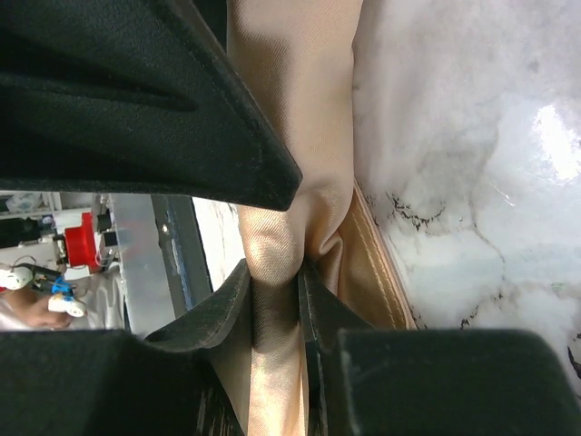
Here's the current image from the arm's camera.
**how much further is pixel (64,216) than pixel (27,84) from the cam
Tell me briefly.**
The gap is 2.124 metres.

**Say the depth of pixel (566,272). Tell me briefly.**
Pixel (566,272) sits about 0.078 metres away.

**Estimate how far pixel (556,143) lies from pixel (557,173) in the physical scene. Tell me briefly.**
It comes to 0.006 metres.

**how far away is pixel (557,173) from the camera in this shot
Tell me briefly.**
Looks like 0.076 metres.

**distance from camera to pixel (556,143)? Tell me briefly.**
Approximately 0.076 metres.

**Is the camera more than 0.04 metres away from pixel (449,77)?**
Yes

